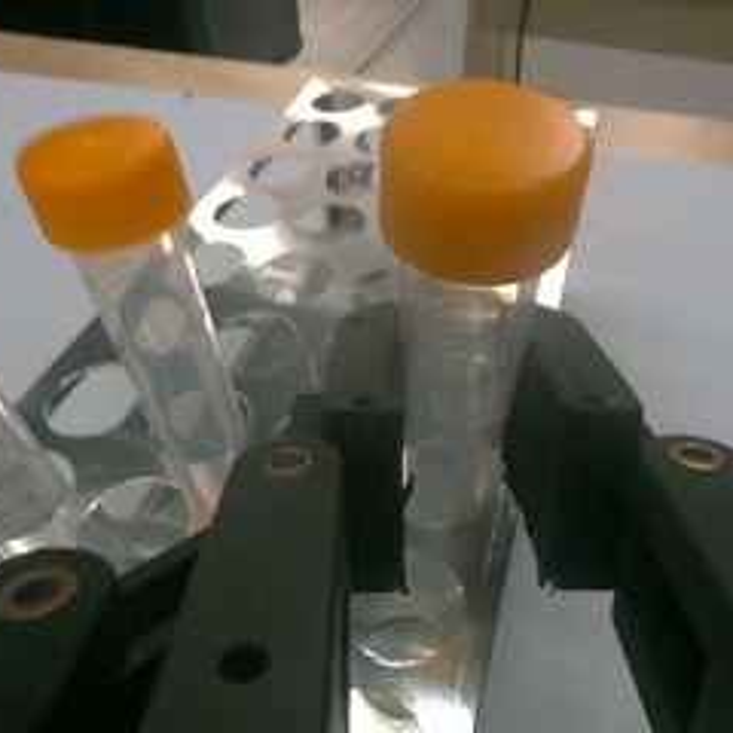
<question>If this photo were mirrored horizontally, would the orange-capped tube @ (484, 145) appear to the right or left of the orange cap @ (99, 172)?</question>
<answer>Left</answer>
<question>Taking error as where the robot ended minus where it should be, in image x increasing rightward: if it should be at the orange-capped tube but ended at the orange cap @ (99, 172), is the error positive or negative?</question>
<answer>Negative</answer>
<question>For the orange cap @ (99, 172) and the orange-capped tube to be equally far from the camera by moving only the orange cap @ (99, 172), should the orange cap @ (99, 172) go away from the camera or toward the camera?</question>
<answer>Toward the camera</answer>
